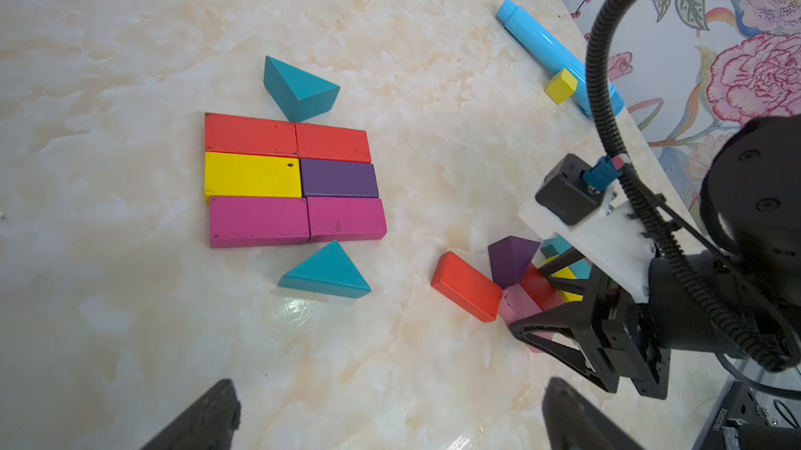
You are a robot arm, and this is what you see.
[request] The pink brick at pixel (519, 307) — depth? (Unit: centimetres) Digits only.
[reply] 27.2
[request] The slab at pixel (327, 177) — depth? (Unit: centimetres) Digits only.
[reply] 23.9
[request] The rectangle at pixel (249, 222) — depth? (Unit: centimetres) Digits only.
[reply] 20.1
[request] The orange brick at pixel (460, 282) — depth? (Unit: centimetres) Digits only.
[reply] 26.0
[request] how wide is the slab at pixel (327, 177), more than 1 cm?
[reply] yes
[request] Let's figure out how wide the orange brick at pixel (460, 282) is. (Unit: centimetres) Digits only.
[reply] 3.3
